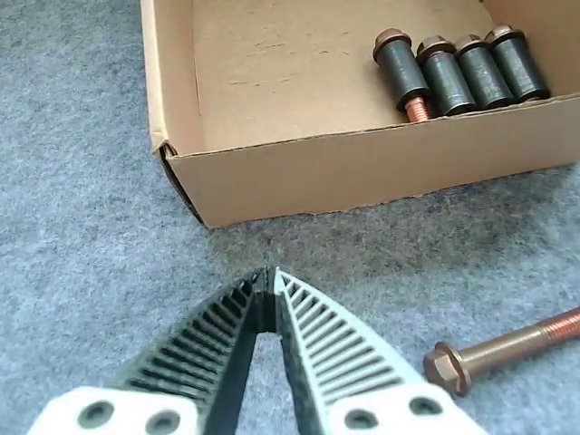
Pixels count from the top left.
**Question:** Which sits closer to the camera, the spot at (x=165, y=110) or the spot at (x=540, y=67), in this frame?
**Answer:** The spot at (x=165, y=110) is the nearer one.

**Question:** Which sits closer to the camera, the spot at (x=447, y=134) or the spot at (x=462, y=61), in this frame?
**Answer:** The spot at (x=447, y=134) is the nearer one.

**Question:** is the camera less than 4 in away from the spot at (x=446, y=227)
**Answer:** no

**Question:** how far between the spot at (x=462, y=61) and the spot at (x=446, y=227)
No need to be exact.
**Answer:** They're about 3 in apart.

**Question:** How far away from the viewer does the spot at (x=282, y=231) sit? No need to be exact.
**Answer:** Roughly 7 in.

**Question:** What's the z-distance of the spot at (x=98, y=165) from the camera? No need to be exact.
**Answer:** Approximately 8 in.

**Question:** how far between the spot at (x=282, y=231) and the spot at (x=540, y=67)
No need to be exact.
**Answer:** It's about 6 in.

